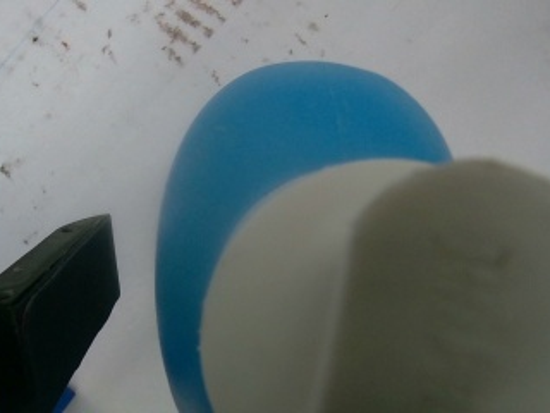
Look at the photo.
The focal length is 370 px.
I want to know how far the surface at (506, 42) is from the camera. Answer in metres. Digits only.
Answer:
0.231
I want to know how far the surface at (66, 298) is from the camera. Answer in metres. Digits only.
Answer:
0.073
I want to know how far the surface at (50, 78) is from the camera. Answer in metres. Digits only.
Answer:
0.200
